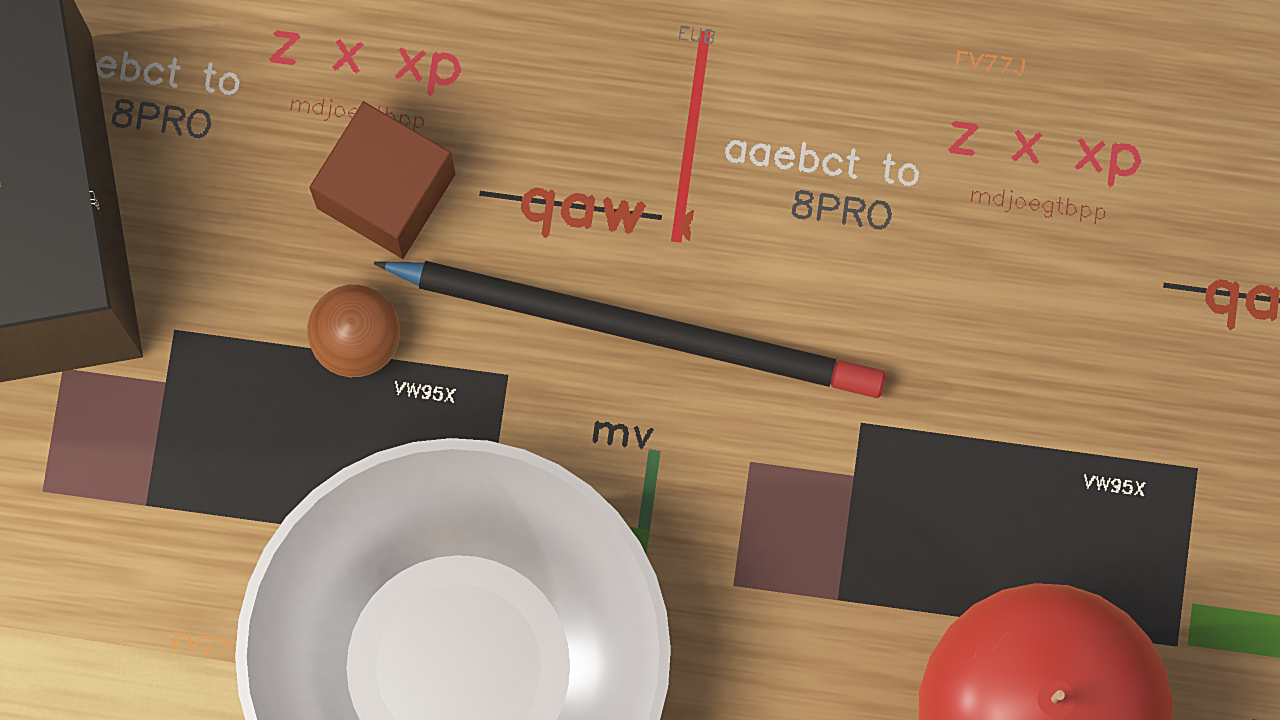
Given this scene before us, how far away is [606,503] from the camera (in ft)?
3.731

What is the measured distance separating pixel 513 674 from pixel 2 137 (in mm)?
205

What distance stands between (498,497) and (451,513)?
0.015 m

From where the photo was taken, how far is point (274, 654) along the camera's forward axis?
3.758 feet

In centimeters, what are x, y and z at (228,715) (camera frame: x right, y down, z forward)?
(-11.5, 9.9, 116.5)

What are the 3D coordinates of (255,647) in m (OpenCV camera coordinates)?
(-0.104, 0.078, 1.136)

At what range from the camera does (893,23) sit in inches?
47.26

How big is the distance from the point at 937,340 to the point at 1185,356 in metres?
0.070

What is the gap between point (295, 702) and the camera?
1.149 metres

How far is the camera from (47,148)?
1.119 m

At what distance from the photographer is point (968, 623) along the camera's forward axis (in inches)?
44.20

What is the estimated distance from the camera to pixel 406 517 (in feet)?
3.809

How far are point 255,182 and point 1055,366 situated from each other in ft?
0.766

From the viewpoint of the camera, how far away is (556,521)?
3.790ft
